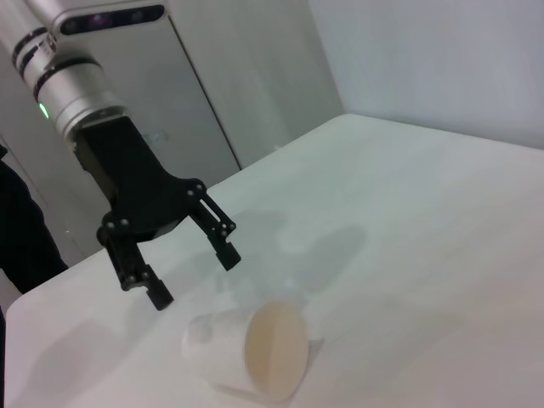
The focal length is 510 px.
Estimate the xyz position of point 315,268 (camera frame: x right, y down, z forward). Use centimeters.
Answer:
(3.9, 6.4, 52.6)

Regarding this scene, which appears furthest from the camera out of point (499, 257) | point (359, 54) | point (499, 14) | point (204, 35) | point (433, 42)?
point (204, 35)

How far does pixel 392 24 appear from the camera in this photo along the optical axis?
66.6 cm

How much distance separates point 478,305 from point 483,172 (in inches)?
8.31

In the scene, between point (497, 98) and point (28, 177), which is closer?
point (497, 98)

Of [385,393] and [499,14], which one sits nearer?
[385,393]

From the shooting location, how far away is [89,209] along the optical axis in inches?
70.52

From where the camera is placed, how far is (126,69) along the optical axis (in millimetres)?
1661

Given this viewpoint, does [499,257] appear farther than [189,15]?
No

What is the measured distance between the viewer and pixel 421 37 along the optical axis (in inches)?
25.00

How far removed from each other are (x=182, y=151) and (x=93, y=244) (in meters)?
0.460

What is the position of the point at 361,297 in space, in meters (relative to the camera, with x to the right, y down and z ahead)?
(0.076, 0.083, 0.464)

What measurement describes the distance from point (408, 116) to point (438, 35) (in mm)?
154

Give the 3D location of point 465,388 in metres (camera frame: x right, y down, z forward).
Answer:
(0.126, 0.123, 0.349)

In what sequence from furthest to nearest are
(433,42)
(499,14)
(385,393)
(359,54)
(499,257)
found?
1. (359,54)
2. (433,42)
3. (499,14)
4. (499,257)
5. (385,393)

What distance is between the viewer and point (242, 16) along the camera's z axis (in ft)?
4.418

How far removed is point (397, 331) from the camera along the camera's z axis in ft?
1.361

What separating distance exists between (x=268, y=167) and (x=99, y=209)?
117.4cm

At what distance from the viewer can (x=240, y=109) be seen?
5.403 feet

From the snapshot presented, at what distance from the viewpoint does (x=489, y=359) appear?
0.362 m

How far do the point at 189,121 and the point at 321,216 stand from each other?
127.3cm

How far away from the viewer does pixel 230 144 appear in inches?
73.63

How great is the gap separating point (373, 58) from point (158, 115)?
1.151 metres
